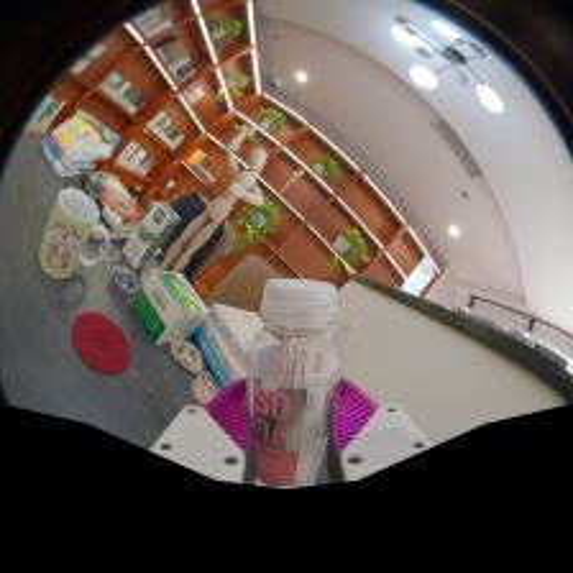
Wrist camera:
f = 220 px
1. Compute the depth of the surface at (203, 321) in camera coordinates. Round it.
Somewhere near 35 cm.
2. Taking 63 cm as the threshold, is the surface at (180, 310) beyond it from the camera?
nope
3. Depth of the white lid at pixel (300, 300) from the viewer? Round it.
Somewhere near 9 cm.
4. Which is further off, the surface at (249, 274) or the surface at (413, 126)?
That would be the surface at (413, 126).
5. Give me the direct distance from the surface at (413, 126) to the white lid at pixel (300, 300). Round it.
200 cm or so.
